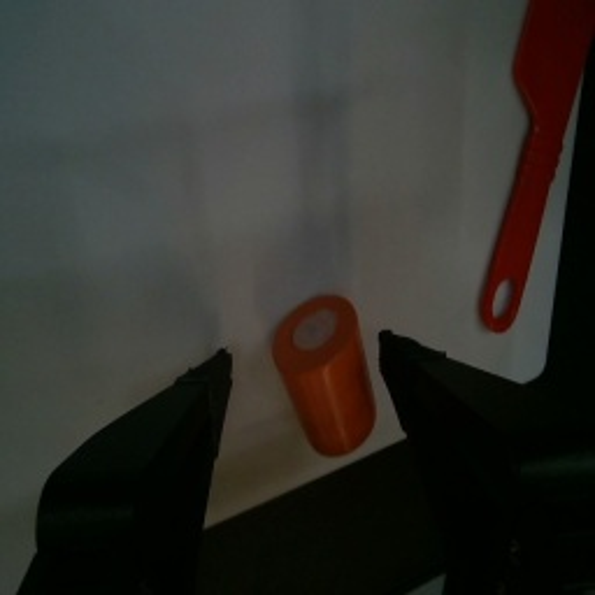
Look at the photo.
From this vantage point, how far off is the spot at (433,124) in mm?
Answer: 154 millimeters
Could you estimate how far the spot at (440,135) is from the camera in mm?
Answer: 156 millimeters
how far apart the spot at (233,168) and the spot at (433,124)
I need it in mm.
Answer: 85 millimeters
